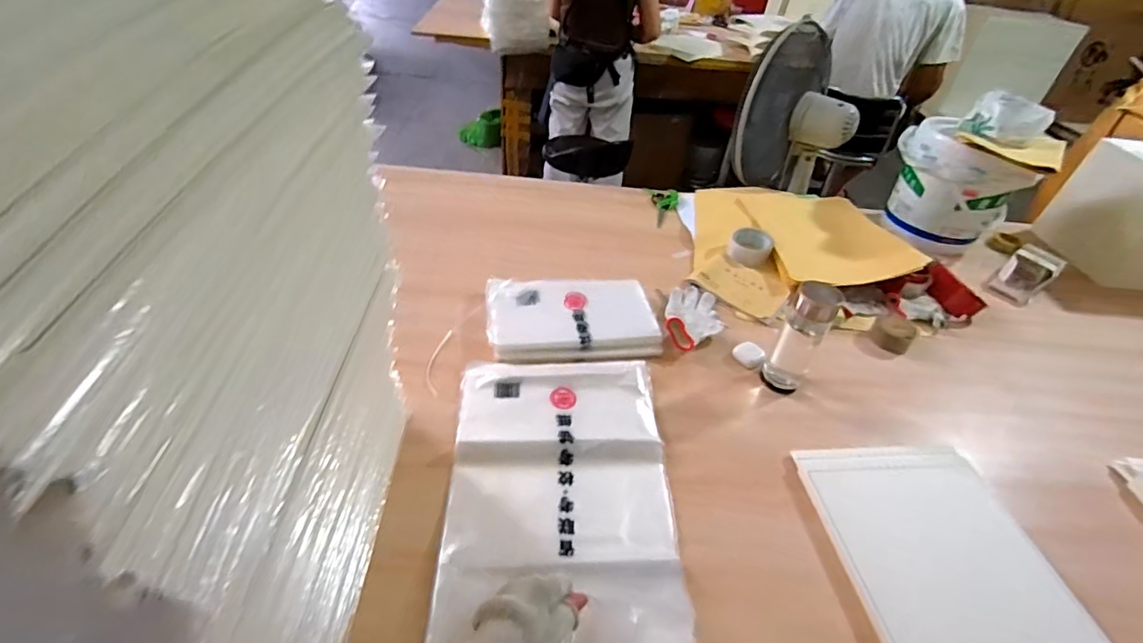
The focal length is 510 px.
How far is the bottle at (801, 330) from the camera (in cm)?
83.0
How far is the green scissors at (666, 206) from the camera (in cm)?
132.2
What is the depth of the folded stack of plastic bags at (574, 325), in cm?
93.4
